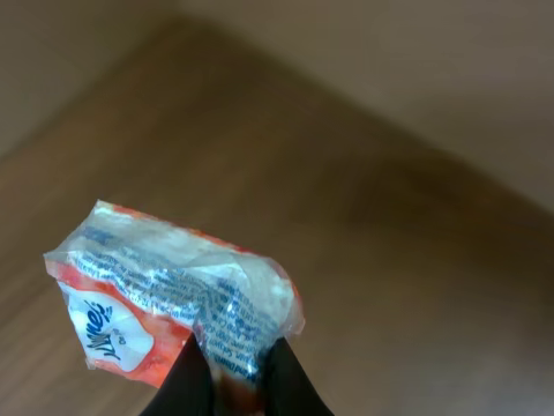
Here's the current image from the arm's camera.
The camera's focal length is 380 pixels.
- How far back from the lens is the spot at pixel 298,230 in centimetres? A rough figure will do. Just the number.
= 33
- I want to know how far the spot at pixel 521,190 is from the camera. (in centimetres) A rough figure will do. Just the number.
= 36
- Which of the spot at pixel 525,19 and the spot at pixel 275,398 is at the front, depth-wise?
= spot at pixel 275,398
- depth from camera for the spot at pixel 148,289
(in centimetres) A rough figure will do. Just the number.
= 8
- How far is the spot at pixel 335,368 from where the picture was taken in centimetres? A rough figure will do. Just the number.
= 29
